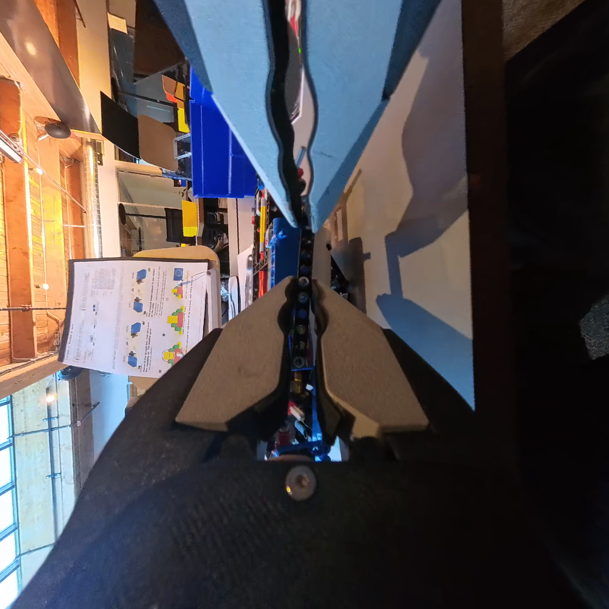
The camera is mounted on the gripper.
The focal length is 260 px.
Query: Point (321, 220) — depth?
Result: The distance between the lens and point (321, 220) is 12.8 cm.
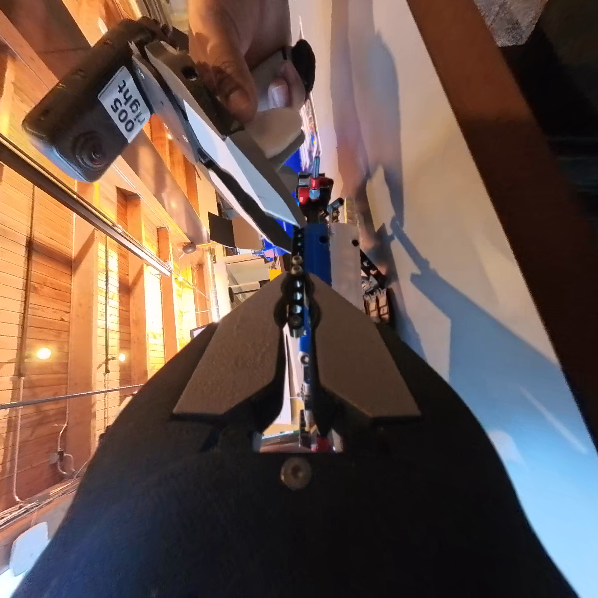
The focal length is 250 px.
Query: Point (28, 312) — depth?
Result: The distance between the lens and point (28, 312) is 272.7 cm.
